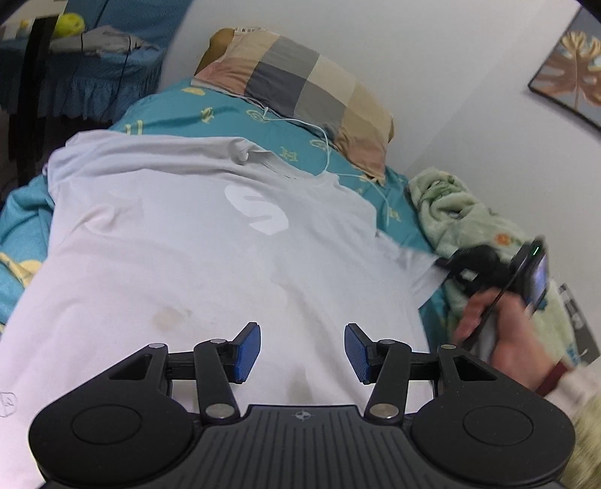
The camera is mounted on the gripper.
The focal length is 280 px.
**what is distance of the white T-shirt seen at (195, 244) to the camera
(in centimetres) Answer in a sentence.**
The camera is separated from the white T-shirt seen at (195, 244) by 27.1 centimetres.

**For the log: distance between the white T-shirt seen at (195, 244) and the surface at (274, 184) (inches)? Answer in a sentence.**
Going straight from the white T-shirt seen at (195, 244) to the surface at (274, 184) covers 8.4 inches.

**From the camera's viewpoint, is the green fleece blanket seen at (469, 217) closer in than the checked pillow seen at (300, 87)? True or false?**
true

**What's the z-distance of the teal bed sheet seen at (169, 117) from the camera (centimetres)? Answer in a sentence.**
Along the camera's viewing axis, the teal bed sheet seen at (169, 117) is 40.9 centimetres out.

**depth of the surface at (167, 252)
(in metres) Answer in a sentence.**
The surface at (167, 252) is at a depth of 0.241 metres.

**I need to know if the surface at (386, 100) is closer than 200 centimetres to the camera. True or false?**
true

